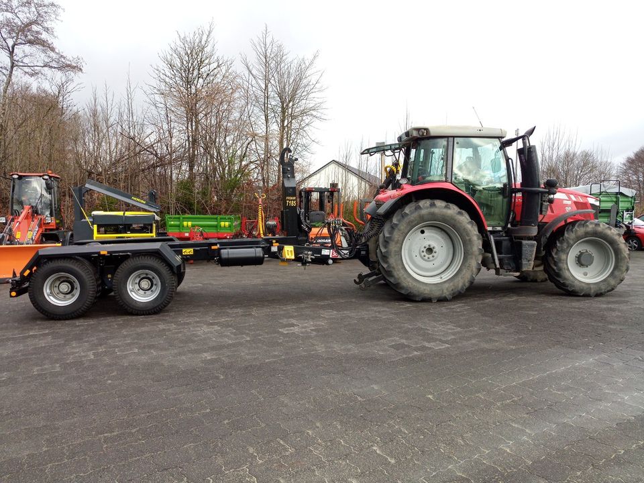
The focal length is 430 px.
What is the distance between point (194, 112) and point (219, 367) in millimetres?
15023

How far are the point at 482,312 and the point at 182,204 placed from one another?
13748 mm

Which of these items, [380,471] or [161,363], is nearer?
[380,471]

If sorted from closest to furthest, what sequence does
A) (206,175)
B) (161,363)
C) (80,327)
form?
(161,363), (80,327), (206,175)

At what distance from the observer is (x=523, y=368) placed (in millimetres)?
3643

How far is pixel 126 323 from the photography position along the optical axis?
537 cm

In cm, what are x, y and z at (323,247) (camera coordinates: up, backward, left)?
(-10, -694, -2)

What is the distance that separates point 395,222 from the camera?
20.7 ft

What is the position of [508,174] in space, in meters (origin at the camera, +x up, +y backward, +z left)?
(1.06, -6.83, -2.96)

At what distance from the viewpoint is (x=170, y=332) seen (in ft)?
16.1

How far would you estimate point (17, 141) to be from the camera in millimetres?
16094

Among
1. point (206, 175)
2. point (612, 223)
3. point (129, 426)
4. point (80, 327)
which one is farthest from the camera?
point (206, 175)

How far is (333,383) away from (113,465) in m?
1.60

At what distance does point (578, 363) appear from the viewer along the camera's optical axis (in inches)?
148

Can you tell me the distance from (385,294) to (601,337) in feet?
10.7

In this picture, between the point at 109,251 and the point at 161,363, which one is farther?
the point at 109,251

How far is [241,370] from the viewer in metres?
3.63

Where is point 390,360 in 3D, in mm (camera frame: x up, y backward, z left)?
(-1066, -3840, -616)

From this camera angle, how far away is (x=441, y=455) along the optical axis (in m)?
2.36

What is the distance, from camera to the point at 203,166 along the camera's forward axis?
17188 mm

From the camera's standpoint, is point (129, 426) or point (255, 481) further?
point (129, 426)

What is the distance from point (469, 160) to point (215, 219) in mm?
9432

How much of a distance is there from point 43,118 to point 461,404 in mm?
18959
